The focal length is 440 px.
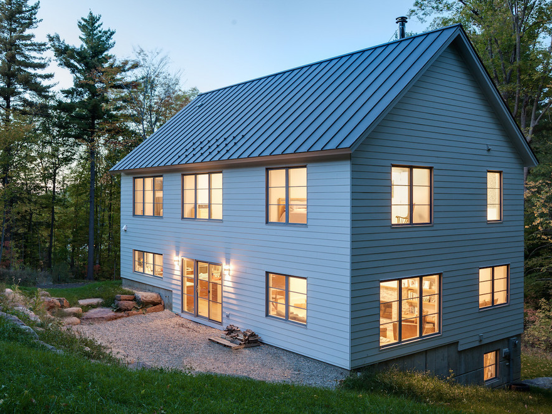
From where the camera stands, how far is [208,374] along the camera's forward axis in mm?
7682

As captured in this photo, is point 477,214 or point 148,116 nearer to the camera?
point 477,214

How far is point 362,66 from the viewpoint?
39.5ft

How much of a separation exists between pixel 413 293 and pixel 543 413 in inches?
173

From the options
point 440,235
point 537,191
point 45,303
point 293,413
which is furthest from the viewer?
point 537,191

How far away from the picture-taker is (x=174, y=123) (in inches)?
714

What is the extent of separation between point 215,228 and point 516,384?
33.1ft

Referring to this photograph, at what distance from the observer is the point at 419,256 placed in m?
10.5

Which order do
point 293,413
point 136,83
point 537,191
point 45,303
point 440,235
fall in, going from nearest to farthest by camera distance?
point 293,413
point 440,235
point 45,303
point 537,191
point 136,83

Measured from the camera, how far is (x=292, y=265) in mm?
10604

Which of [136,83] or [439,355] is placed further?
[136,83]

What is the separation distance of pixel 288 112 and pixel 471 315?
7378mm

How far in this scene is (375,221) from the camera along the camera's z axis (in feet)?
31.5

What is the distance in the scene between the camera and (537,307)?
23.7 metres

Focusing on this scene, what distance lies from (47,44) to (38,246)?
13.4 meters

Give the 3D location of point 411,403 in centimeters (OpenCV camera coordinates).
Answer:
(233, 336, 750)

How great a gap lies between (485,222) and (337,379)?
624 cm

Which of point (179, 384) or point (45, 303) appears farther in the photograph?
point (45, 303)

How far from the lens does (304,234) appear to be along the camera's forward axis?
10.3 metres

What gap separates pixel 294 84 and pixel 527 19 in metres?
13.9

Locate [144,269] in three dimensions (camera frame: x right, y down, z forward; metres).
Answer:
(-5.07, 2.41, 17.04)

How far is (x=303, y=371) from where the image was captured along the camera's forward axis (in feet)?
31.3

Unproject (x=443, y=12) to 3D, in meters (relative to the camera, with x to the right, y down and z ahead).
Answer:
(8.58, -9.97, 22.42)
